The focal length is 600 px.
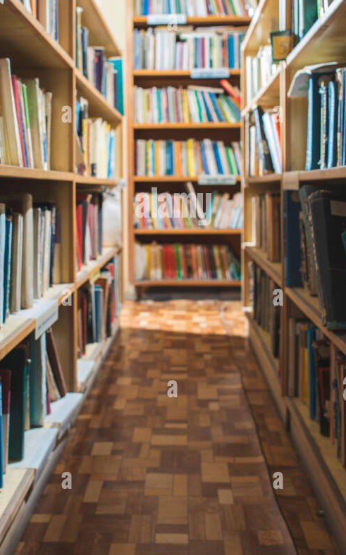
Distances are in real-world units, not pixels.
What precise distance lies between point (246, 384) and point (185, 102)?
2465mm

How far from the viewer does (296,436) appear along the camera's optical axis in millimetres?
1925

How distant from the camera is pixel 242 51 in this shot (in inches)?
152

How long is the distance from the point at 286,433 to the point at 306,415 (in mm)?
180

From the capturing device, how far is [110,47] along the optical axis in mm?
3579

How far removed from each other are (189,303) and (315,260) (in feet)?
9.44

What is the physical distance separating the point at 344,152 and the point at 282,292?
834 mm

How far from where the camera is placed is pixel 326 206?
152 centimetres

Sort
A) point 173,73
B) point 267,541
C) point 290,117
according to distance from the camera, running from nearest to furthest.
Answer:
point 267,541
point 290,117
point 173,73

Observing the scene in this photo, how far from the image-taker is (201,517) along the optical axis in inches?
61.1

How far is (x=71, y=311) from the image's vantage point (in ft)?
7.00

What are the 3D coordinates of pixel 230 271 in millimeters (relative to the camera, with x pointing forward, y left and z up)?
(4471, -425, 49)

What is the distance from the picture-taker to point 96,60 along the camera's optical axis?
10.1 ft

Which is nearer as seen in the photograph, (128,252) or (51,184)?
(51,184)

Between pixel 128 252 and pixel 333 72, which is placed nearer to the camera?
pixel 333 72

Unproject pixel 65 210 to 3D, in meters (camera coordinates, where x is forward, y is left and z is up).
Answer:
(2.11, 0.38, 0.24)

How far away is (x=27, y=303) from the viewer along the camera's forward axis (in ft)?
5.68

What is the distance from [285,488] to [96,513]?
52 cm

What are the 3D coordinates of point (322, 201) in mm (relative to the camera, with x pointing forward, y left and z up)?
(1526, -383, 197)

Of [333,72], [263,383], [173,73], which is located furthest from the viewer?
[173,73]

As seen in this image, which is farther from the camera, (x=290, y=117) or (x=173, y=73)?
(x=173, y=73)

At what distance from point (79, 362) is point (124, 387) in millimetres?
222

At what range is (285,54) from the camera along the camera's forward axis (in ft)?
6.69
